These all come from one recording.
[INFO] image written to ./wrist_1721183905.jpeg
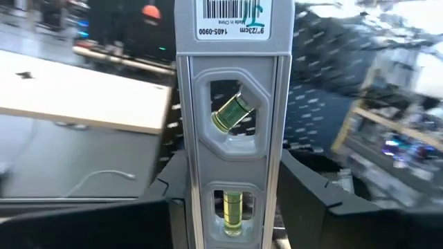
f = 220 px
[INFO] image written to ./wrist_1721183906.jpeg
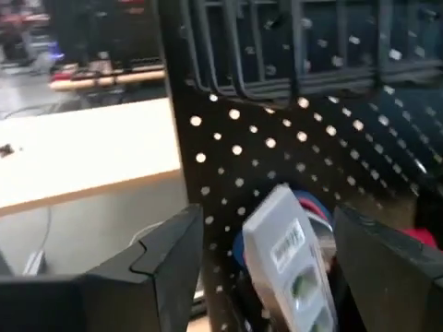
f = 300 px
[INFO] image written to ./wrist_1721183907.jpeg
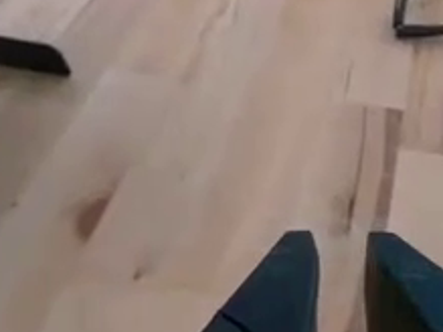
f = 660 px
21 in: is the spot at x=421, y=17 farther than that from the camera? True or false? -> false
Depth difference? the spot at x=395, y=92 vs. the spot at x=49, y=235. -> 2.2 in
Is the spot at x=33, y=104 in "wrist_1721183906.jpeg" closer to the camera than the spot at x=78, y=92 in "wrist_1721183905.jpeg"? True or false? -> false
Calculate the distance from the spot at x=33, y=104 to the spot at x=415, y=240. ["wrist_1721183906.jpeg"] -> 117.8 in
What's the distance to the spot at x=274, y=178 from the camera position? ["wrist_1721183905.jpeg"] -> 3.9 in
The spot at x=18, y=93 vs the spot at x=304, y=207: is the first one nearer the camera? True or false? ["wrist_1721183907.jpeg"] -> false
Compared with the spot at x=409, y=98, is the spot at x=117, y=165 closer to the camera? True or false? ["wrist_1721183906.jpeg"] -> false
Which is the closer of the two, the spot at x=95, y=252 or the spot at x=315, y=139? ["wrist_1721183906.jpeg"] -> the spot at x=315, y=139
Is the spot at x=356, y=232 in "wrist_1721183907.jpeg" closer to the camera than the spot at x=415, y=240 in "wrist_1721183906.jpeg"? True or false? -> false
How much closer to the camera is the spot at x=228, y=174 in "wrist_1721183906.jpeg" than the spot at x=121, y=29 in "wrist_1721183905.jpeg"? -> 80.1 in
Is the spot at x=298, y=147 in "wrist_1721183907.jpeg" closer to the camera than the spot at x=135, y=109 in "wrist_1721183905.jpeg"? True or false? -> true
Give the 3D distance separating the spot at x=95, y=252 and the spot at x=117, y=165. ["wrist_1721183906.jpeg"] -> 34.3 in
